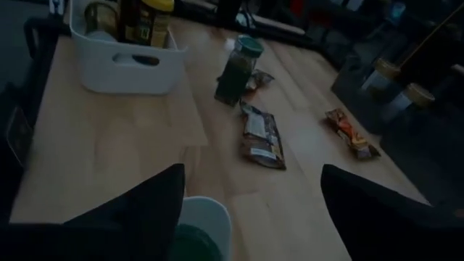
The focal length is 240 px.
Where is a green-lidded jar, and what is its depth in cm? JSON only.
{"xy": [249, 49], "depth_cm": 34.4}
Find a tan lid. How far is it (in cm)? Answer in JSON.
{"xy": [421, 97], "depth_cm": 50.0}
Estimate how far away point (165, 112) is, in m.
0.34
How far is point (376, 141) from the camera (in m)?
0.52
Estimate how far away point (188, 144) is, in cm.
31.8
